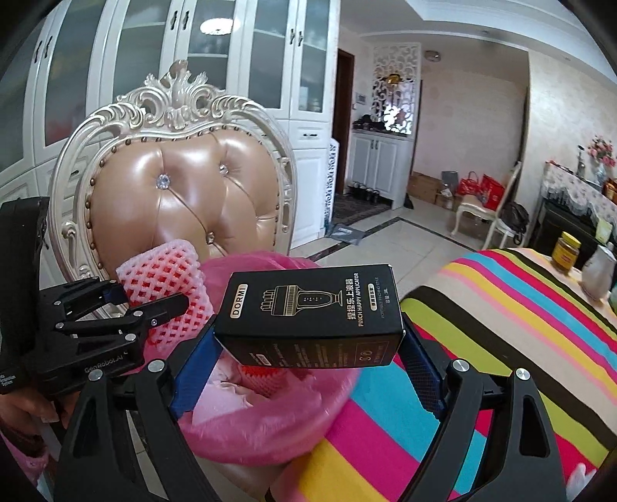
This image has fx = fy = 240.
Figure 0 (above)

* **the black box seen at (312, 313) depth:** 10.3 cm
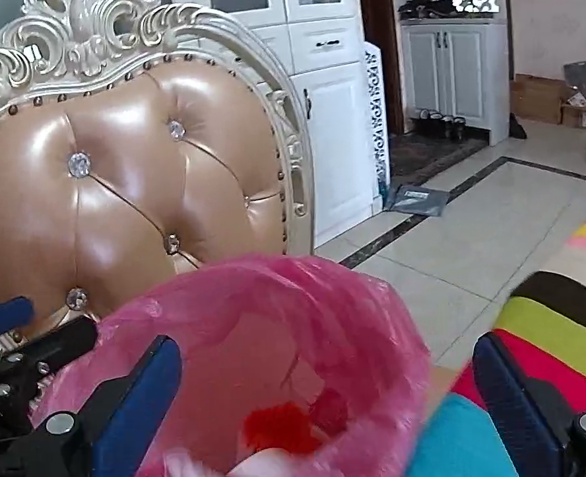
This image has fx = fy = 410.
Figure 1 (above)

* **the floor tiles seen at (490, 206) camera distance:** 200.9 cm
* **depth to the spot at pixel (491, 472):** 17.3 cm
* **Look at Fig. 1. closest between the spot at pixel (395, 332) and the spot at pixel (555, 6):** the spot at pixel (395, 332)
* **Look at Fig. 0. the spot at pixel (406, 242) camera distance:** 221.4 cm
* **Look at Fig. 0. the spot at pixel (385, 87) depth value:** 267.1 cm
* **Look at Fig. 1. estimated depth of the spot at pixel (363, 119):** 186.8 cm
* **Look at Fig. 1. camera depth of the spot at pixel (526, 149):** 266.7 cm
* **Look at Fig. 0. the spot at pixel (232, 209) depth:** 42.0 cm
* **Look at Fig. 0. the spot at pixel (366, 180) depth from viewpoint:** 318.8 cm
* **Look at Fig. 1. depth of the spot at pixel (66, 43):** 37.4 cm
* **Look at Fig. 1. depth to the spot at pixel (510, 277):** 147.7 cm
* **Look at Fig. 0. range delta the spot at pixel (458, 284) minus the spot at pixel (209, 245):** -6.3 cm
